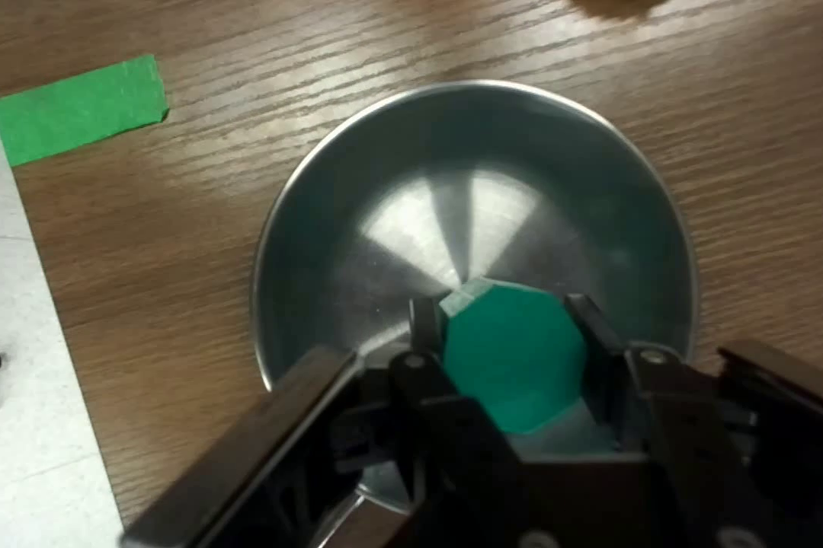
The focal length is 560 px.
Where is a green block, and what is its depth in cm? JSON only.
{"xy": [517, 345], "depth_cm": 15.4}
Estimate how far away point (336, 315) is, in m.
0.194
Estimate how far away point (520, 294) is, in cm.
15.6
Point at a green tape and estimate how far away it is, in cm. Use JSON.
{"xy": [69, 113], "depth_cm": 19.9}
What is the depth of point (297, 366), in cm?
12.1
